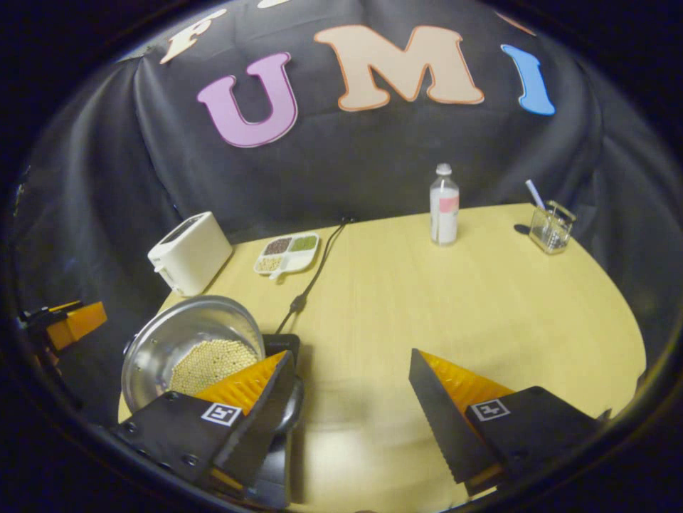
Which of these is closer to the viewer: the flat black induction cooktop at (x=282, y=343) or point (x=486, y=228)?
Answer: flat black induction cooktop at (x=282, y=343)
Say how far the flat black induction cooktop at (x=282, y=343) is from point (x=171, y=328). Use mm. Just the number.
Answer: 196
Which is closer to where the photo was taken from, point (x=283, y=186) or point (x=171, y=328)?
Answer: point (x=171, y=328)
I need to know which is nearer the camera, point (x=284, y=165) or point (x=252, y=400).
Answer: point (x=252, y=400)
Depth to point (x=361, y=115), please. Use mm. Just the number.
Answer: 448
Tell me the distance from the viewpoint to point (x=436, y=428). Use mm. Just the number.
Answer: 69
